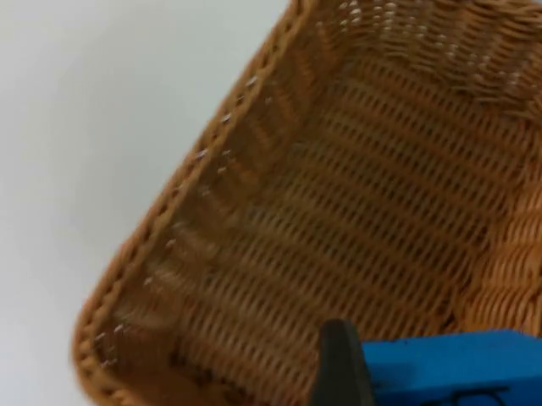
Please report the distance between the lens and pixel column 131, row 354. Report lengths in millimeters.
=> 255mm.
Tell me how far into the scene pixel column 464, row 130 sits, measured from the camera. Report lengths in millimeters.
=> 323mm.
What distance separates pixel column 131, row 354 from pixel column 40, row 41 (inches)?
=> 9.2in.
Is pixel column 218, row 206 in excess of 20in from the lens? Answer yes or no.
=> No.
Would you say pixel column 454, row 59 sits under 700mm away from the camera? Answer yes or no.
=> Yes.
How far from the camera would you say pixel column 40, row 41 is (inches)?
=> 14.2in.
